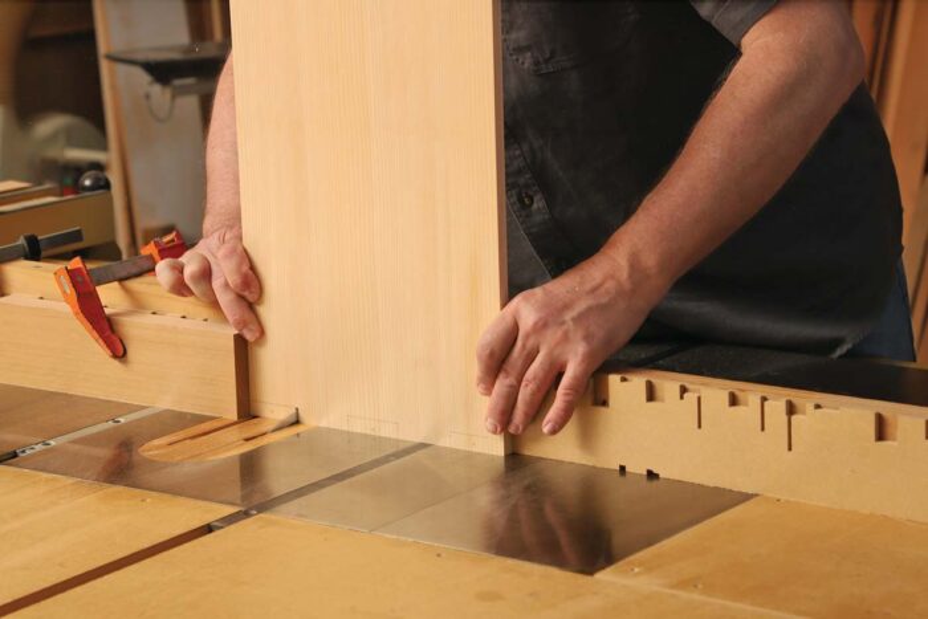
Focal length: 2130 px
How far into the scene is the red clamp grip at (88,305), counting from the camera?
roughly 181cm
Please, the length of the red clamp grip at (88,305)?
roughly 9cm
Is the width of the red clamp grip at (88,305) above 1cm?
yes
